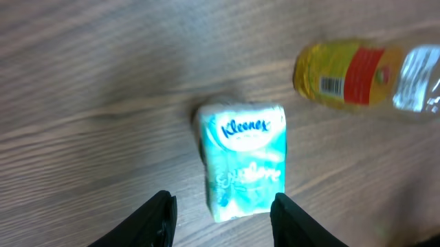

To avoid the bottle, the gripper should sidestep left.
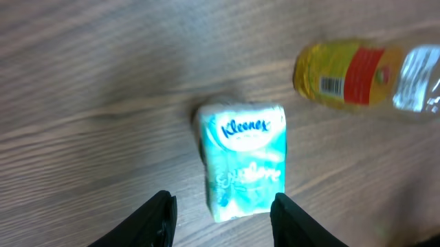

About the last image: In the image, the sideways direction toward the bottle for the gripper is right.
